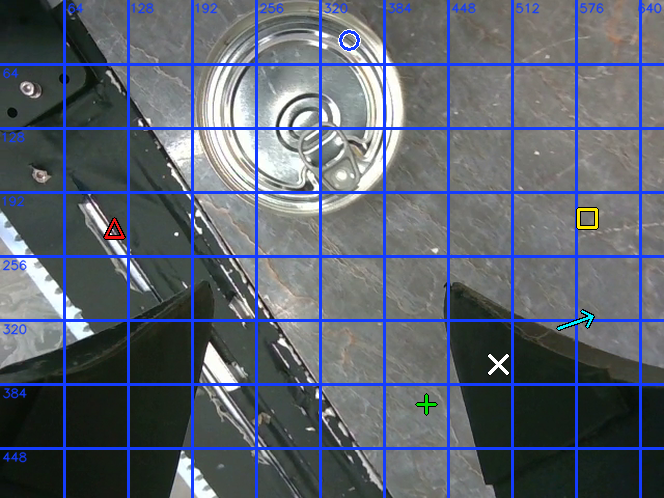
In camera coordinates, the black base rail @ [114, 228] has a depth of 27.7 centimetres.
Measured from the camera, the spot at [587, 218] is 28.8 centimetres away.
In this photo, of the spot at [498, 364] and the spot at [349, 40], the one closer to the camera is the spot at [498, 364].
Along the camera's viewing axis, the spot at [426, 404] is 30.9 centimetres out.
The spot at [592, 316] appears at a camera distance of 30.1 centimetres.
